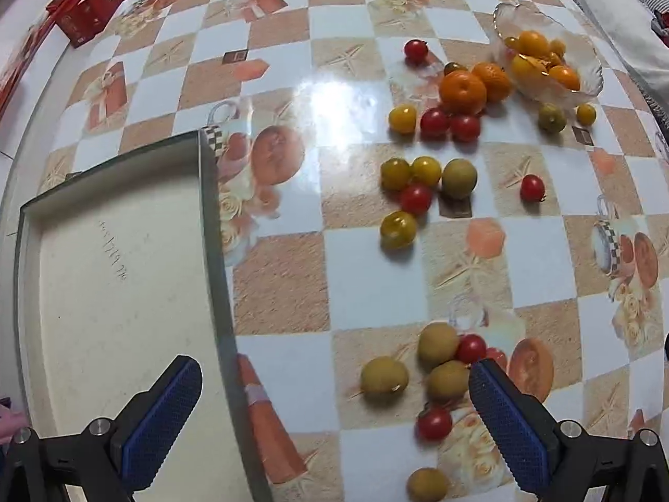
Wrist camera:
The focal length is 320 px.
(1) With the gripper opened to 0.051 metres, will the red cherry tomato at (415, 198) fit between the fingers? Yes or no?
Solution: yes
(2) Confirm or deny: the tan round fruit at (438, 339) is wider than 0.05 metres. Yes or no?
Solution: no
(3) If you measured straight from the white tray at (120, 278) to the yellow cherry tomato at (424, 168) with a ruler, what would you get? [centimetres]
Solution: approx. 23.5 centimetres
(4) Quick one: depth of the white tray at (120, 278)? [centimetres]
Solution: approx. 20.7 centimetres
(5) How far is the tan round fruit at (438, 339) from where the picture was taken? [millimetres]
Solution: approx. 177 millimetres
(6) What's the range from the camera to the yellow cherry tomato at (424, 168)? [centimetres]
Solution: approx. 20.1 centimetres
